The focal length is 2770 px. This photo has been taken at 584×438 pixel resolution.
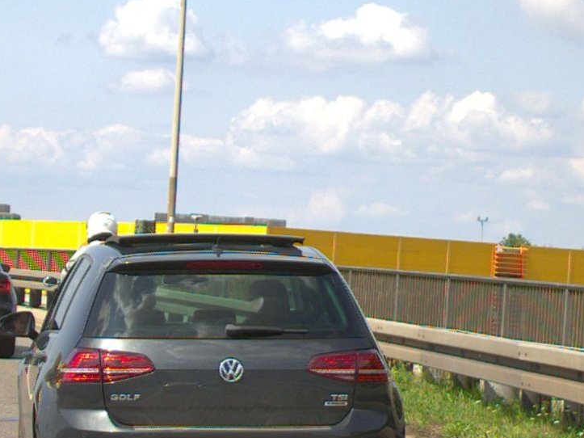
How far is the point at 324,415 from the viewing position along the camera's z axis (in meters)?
12.1

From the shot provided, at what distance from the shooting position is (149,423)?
39.4ft

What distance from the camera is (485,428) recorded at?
1836cm

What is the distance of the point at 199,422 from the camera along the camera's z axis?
1198cm

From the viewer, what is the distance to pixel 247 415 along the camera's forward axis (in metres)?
12.0

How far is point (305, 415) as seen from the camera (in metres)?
12.0

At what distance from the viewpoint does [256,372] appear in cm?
1197

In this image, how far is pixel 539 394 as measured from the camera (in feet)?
66.8

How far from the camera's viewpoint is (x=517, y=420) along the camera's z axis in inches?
753
